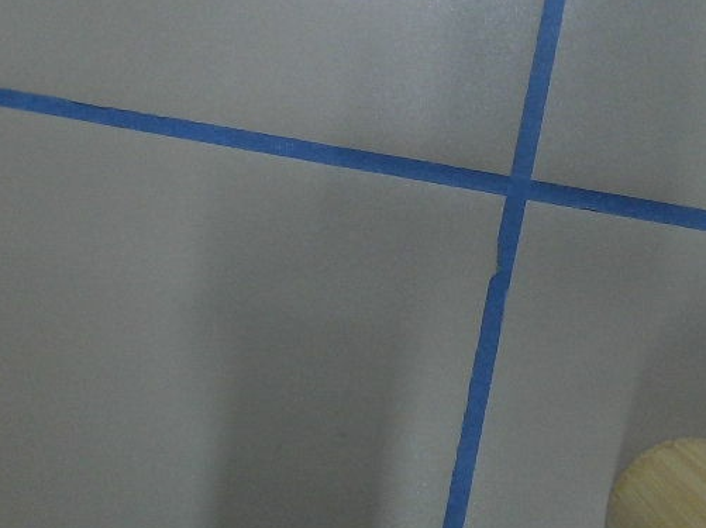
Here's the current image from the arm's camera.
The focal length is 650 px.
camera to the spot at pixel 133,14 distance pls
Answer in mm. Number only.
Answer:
341
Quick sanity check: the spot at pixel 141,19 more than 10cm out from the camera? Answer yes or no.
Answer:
Yes
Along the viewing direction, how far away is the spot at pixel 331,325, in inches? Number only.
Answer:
13.1
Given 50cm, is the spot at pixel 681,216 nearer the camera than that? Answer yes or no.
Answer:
Yes
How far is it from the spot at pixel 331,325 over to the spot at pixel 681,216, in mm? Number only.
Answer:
180
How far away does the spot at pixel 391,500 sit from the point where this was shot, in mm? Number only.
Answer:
331
